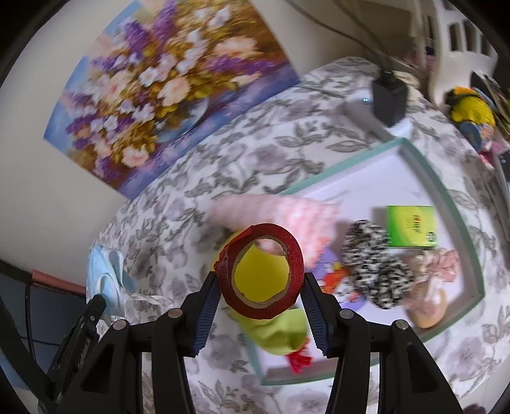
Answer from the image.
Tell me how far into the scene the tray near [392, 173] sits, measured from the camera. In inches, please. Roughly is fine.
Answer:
8 inches
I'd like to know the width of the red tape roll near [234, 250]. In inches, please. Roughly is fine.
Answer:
2 inches
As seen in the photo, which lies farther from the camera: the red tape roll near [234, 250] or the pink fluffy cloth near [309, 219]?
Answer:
the pink fluffy cloth
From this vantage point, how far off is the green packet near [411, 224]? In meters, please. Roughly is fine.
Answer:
0.17 meters
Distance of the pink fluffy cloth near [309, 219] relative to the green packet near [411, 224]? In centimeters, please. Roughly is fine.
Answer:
12 centimeters
